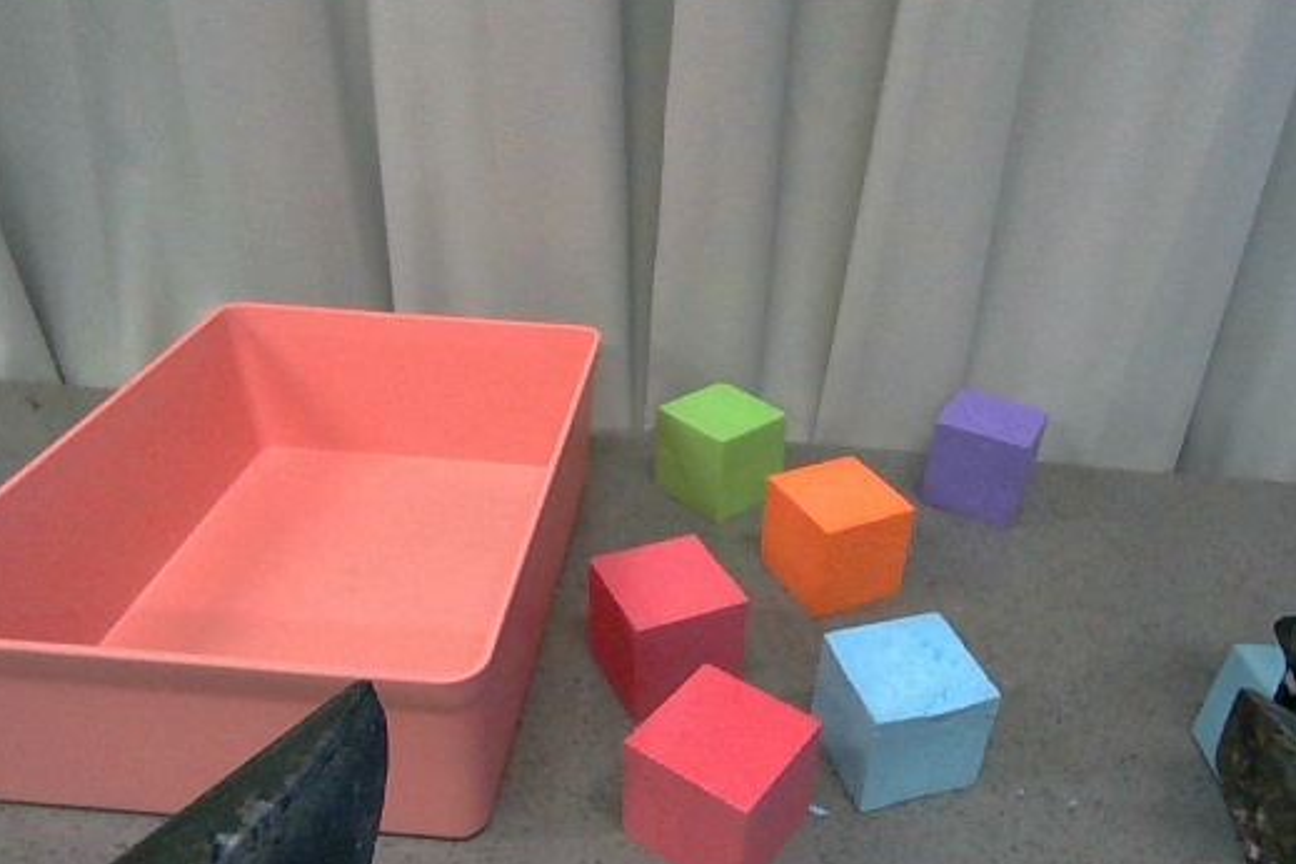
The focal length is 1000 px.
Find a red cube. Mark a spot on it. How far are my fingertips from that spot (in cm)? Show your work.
Where the fingertips would meet: pixel (790, 749), depth ≈ 10.2 cm
Red cube: pixel (717, 767), depth ≈ 38.9 cm
Forward = object depth − fingertip depth = 38.9 − 10.2 = 28.7 cm
Right of the fingertips ≈ -0.3 cm
Down from the fingertips ≈ 6.8 cm
Distance = √(forward² + right² + down²) = √(28.7² + (-0.3)² + 6.8²) = 29.5 cm
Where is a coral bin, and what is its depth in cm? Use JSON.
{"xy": [330, 498], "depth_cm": 63.4}
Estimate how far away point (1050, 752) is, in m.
0.488
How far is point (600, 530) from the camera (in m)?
0.628
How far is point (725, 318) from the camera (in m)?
0.695
